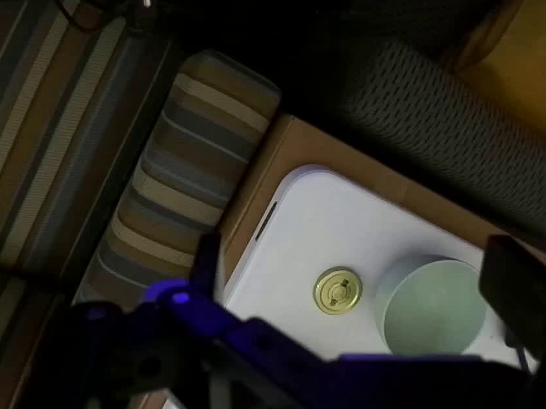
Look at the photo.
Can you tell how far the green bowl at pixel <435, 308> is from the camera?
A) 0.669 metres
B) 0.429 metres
A) 0.669 metres
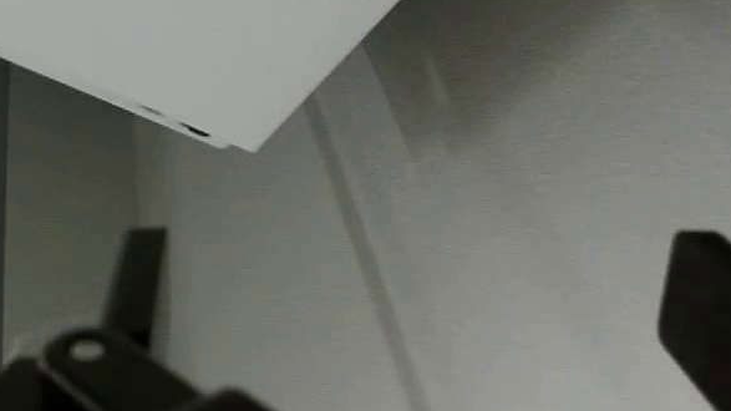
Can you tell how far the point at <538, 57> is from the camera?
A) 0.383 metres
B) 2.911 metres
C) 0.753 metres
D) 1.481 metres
C) 0.753 metres
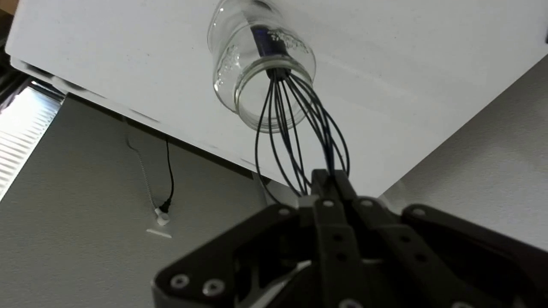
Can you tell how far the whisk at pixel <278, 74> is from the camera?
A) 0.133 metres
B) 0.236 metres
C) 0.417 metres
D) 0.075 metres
B) 0.236 metres
